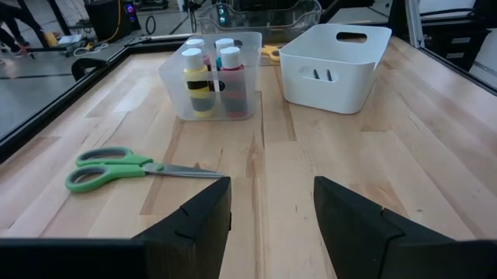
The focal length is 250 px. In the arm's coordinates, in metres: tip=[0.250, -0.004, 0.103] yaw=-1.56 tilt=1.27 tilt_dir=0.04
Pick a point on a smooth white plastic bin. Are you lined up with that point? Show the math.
Smooth white plastic bin: pixel (303, 59)
Spot straight below the gripper: below the picture
Gap right in the picture ≈ 0.058 m
Gap up in the picture ≈ 0.275 m
Picture right, in the arm's axes = (cos(yaw), sin(yaw)) = (cos(-1.56), sin(-1.56)) = (0.011, -1.000)
Picture up, in the arm's axes = (-sin(yaw), cos(yaw)) = (1.000, 0.011)
Move = gap right · picture right + gap up · picture up = 0.058 · (0.011, -1.000) + 0.275 · (1.000, 0.011) = (0.276, -0.055) m
Goal = tip + move = (0.250, -0.004) + (0.276, -0.055) = (0.526, -0.059) m
Distance to move = √(0.276² + (-0.055)²) = 0.281 m
Lined up (within 0.02 m)? 0.281 ≥ 0.02, so no
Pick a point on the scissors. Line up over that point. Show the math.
Scissors: pixel (112, 163)
Spot straight below the gripper: below the picture
Gap right in the picture ≈ -0.192 m
Gap up in the picture ≈ 0.154 m
Picture right, in the arm's axes = (cos(yaw), sin(yaw)) = (cos(-1.56), sin(-1.56)) = (0.011, -1.000)
Picture up, in the arm's axes = (-sin(yaw), cos(yaw)) = (1.000, 0.011)
Move = gap right · picture right + gap up · picture up = -0.192 · (0.011, -1.000) + 0.154 · (1.000, 0.011) = (0.152, 0.194) m
Goal = tip + move = (0.250, -0.004) + (0.152, 0.194) = (0.402, 0.190) m
Distance to move = √(0.152² + 0.194²) = 0.246 m
Lined up to begin with (within 0.02 m)? 0.246 ≥ 0.02, so no
